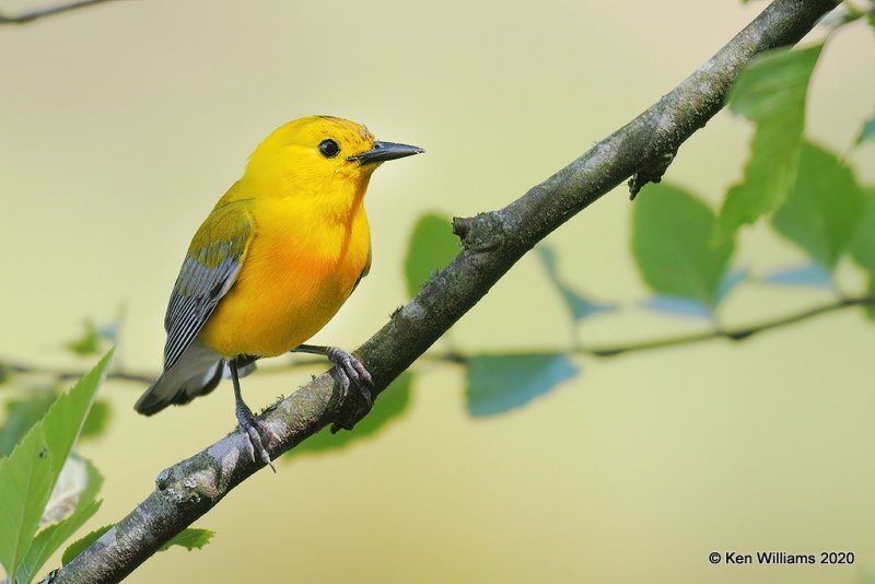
In camera coordinates, the bird has a depth of 414 mm.
